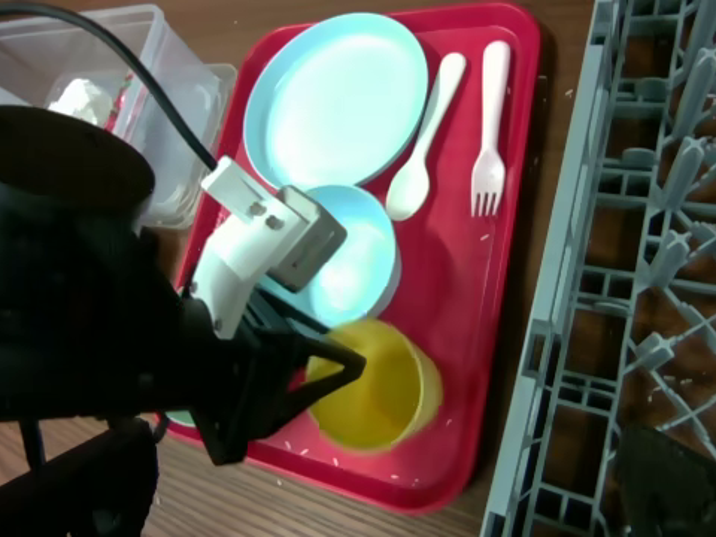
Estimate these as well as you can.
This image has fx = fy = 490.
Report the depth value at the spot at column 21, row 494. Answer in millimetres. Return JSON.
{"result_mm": 66}
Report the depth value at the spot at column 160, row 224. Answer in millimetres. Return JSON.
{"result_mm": 509}
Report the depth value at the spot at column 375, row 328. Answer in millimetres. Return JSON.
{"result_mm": 305}
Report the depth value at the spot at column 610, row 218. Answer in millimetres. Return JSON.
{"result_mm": 325}
